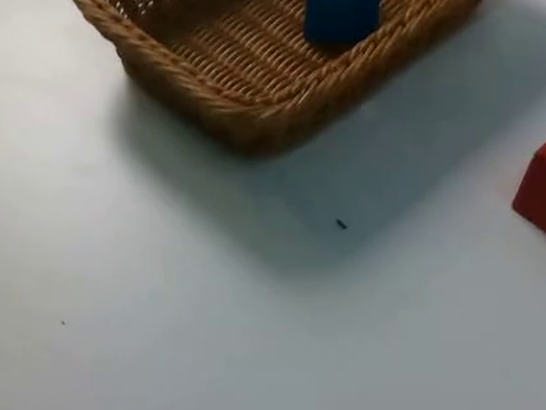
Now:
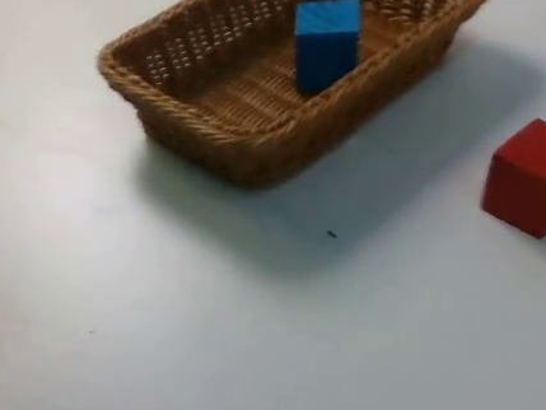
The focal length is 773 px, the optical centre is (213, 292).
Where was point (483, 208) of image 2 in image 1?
[514, 207]
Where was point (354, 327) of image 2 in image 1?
[360, 345]
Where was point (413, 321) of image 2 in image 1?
[427, 343]
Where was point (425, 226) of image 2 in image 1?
[446, 223]
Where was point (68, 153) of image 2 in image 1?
[33, 89]
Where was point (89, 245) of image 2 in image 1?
[56, 212]
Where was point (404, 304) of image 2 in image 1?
[417, 321]
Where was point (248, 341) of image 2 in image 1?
[238, 353]
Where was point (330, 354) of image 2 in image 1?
[331, 377]
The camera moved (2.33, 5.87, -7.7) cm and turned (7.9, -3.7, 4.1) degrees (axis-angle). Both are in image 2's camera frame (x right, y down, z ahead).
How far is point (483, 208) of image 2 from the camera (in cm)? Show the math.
In image 1: (514, 207)
Lens distortion: small
Without the rotation = (514, 207) rotated by (-7.9, 3.7, -4.1) degrees = (567, 289)
Shift in x = 567 − 483 = 84 px
Pixels from centre = 567 − 213 = 354 px
Depth = (focal length × move right − pixels from centre × move ahead) ÷ shift = (773 × 2.33 − 354 × (-7.7)) ÷ 84 = (1801.09 − (-2725.8)) ÷ 84 = 4526.89 ÷ 84 = 53.9 cm
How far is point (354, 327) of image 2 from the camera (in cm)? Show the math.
In image 1: (360, 345)
Lens distortion: small
Without the rotation = (360, 345) rotated by (-7.9, 3.7, -4.1) degrees = (423, 442)
Shift in y = 442 − 327 = 115 px
Pixels from centre = 442 − 292 = 150 px
Depth = (focal length × move down − pixels from centre × move ahead) ÷ shift = (773 × 5.87 − 150 × (-7.7)) ÷ 115 = (4537.51 − (-1155)) ÷ 115 = 5692.51 ÷ 115 = 49.5 cm
